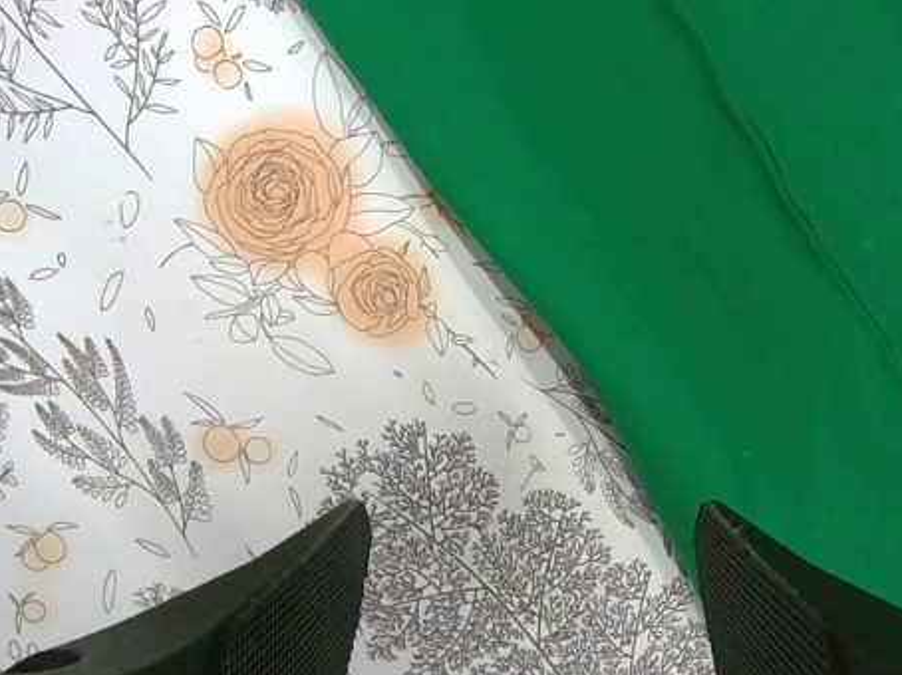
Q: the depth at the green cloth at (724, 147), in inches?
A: It's 9.6 inches away.
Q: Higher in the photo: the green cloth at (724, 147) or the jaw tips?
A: In the photo, the green cloth at (724, 147) appears higher than the jaw tips.
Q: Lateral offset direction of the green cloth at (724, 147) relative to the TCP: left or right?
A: Should be right.
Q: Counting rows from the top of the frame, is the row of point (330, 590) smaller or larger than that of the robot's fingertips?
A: The row number is larger for point (330, 590).
